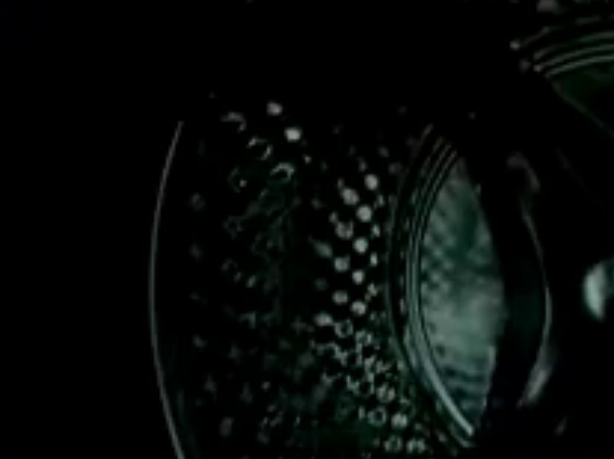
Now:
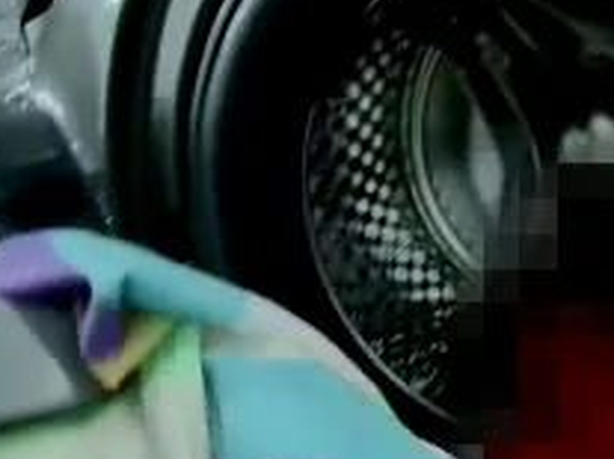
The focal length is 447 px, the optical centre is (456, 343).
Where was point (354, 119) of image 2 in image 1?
[333, 218]
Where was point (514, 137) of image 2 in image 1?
[527, 269]
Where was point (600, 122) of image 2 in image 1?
out of view
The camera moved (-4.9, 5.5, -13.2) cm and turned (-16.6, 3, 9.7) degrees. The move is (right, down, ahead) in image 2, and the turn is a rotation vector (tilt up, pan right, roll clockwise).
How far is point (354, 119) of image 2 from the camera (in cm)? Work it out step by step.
Match in image 1: (333, 218)
Lens distortion: too large to triangulate
Depth by eye ≈ 50.7 cm
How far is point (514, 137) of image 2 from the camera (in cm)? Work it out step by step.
Match in image 1: (527, 269)
Lens distortion: too large to triangulate
Depth by eye ≈ 55.0 cm
